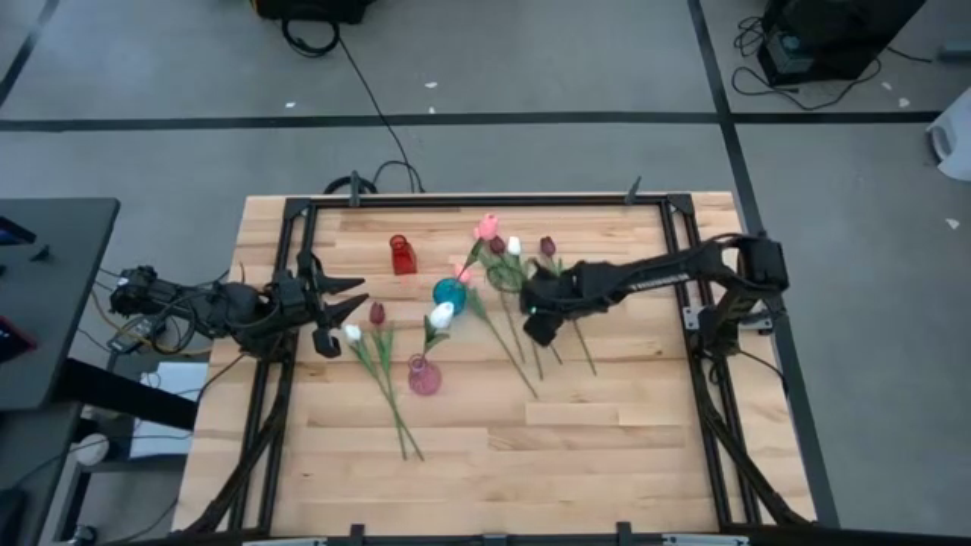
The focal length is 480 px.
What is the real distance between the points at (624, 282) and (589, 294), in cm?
5.8
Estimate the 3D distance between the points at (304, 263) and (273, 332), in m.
0.126
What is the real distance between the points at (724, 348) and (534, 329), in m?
0.359
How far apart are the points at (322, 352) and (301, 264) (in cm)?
15.8
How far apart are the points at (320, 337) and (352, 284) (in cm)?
11.1
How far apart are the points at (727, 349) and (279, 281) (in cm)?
81.2
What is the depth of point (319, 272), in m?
0.816
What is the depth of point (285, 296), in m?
0.743
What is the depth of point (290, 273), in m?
0.773
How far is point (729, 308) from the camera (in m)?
0.813
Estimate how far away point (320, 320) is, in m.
0.791
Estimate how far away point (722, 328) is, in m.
0.883
